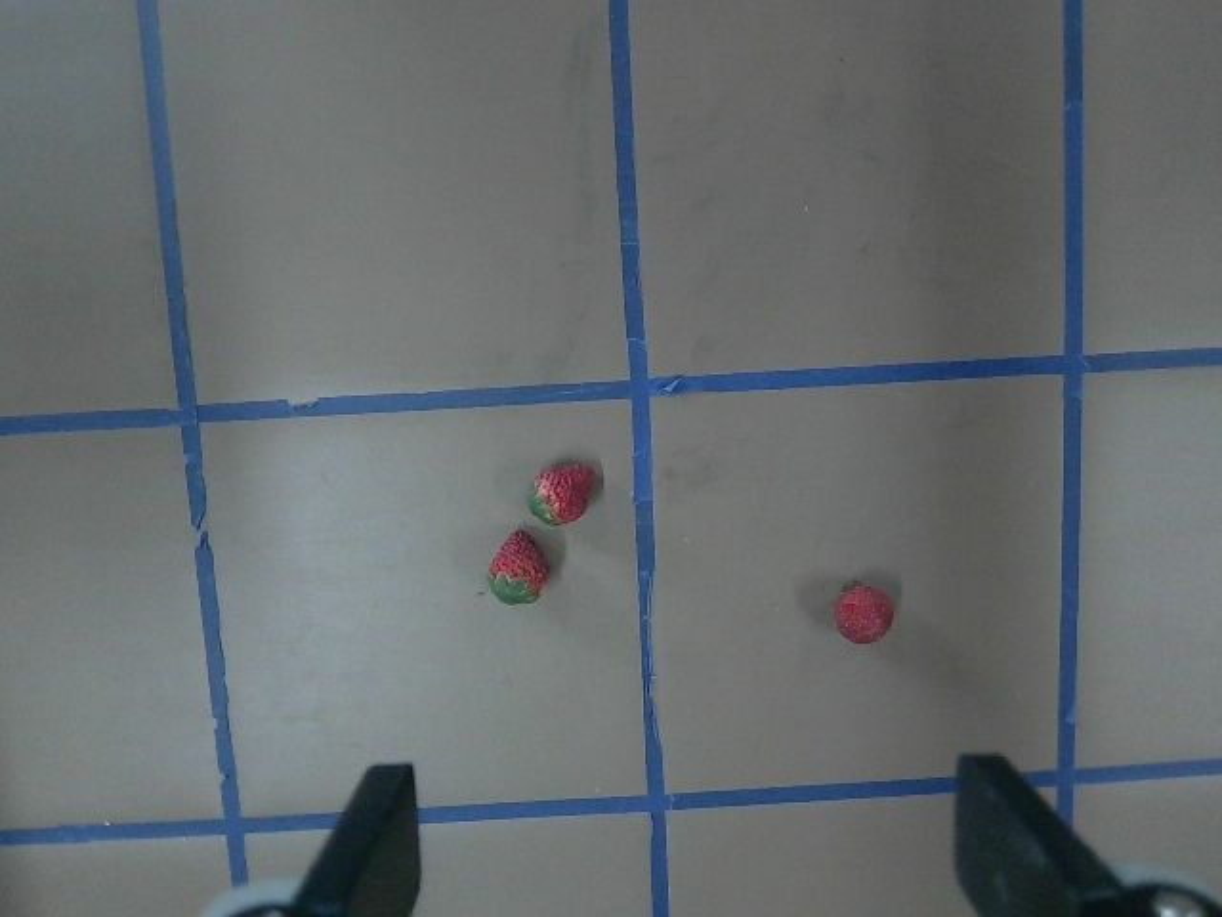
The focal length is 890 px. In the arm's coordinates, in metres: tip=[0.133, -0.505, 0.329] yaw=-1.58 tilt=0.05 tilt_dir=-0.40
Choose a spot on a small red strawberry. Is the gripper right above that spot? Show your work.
Small red strawberry: pixel (520, 564)
Going straight down, the gripper lands at: (631, 530)
Gap right in the image: about -0.059 m
Gap up in the image: about -0.013 m
Image right, in the arm's axes = (cos(yaw), sin(yaw)) = (cos(-1.58), sin(-1.58)) = (-0.009, -1.000)
Image up, in the arm's axes = (-sin(yaw), cos(yaw)) = (1.000, -0.009)
Move = gap right * image right + gap up * image up = -0.059 * (-0.009, -1.000) + (-0.013) * (1.000, -0.009) = (-0.012, 0.059) m
New position = tip + move = (0.133, -0.505) + (-0.012, 0.059) = (0.121, -0.446) m
Length of the move = sqrt((-0.012)^2 + 0.059^2) = 0.060 m
Lined up (within 0.02 m)? 0.060 >= 0.02, so no
